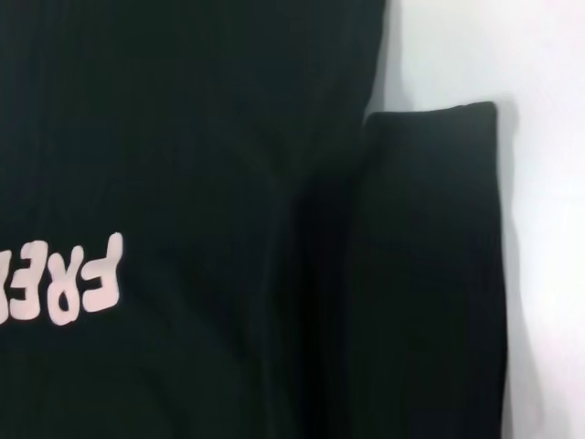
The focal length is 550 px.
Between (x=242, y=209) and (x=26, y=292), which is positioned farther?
(x=26, y=292)

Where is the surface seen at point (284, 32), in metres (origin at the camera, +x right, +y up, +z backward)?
(-0.007, 0.105, -0.308)

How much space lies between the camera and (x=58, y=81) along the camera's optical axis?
0.416 metres

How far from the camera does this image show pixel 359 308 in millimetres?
251

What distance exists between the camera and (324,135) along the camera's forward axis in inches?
10.91

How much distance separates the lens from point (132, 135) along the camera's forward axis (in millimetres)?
360

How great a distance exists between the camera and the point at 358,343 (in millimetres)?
248

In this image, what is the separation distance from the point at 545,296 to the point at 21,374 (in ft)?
1.063

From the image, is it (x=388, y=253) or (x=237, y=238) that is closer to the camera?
(x=388, y=253)

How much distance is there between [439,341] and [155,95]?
0.769 feet

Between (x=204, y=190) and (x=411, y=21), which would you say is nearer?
(x=411, y=21)

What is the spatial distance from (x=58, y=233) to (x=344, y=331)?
226 millimetres

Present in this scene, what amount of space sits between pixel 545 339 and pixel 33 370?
309 millimetres

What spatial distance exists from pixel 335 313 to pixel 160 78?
198 millimetres

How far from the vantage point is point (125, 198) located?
35.0 centimetres

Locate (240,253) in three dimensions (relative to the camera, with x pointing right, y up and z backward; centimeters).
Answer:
(-3.0, -1.7, -29.2)

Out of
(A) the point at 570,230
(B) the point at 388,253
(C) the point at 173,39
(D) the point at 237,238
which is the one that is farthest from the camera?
(C) the point at 173,39

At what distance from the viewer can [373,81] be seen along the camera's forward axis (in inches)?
10.71

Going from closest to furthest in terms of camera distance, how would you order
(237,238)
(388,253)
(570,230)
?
(570,230) < (388,253) < (237,238)

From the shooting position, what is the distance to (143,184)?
344mm

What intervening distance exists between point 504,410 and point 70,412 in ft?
0.823

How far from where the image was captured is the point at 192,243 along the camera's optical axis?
1.025 feet

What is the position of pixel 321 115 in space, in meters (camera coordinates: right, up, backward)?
(0.012, 0.054, -0.282)
